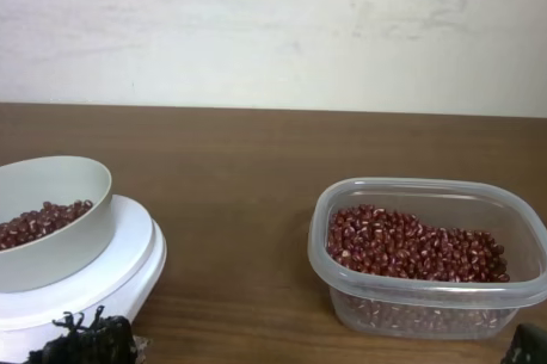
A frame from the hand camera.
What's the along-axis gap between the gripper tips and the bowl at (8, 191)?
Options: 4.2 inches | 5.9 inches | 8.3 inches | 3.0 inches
8.3 inches
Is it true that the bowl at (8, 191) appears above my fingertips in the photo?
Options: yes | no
yes
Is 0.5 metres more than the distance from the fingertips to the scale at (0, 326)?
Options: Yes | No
Yes
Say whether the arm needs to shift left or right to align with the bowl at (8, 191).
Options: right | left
left
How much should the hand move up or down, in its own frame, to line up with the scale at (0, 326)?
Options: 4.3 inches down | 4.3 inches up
4.3 inches down
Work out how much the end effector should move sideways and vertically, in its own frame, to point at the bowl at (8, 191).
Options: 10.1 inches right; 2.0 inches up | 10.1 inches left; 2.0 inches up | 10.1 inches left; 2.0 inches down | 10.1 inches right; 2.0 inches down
10.1 inches left; 2.0 inches down
